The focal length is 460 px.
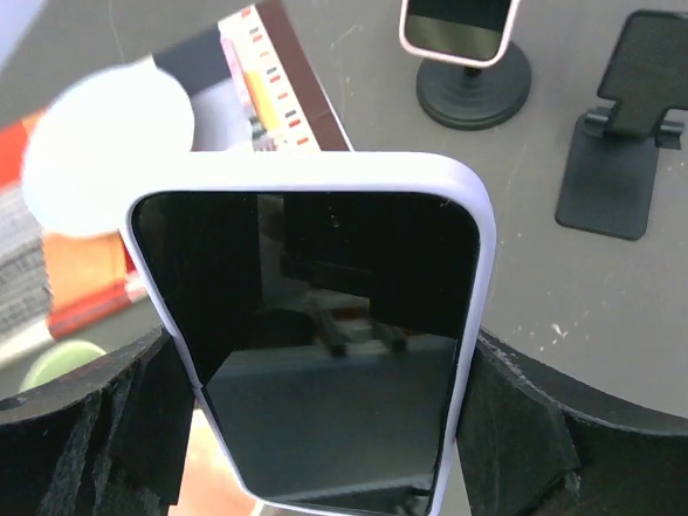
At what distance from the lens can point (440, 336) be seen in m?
0.102

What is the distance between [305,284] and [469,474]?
2.65 inches

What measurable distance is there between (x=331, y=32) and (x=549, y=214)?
0.323 m

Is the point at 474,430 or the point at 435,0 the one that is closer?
the point at 474,430

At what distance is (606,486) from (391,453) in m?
0.086

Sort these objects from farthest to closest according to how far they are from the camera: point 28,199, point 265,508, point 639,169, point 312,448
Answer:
point 28,199
point 639,169
point 265,508
point 312,448

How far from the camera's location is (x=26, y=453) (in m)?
0.057

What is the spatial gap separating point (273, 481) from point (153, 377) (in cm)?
8.4

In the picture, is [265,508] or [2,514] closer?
[2,514]

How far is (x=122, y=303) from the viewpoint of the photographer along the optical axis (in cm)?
45.4

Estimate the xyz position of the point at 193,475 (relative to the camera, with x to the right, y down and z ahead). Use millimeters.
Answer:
(-116, 168, 351)

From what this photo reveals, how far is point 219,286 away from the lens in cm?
9.9

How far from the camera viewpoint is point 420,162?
0.081 meters

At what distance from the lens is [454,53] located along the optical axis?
12.55 inches

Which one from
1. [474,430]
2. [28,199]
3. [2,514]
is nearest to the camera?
[2,514]

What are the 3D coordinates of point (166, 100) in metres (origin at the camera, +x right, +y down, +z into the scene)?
(-0.198, -0.176, 0.505)

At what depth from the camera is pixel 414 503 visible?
0.158 m

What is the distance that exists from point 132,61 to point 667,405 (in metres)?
0.676

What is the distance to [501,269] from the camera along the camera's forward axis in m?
0.401

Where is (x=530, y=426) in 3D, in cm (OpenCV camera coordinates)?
(3.3, 3.0, 8.2)

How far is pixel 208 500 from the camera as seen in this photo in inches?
13.85

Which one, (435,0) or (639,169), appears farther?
(639,169)

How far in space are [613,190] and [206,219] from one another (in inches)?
16.10
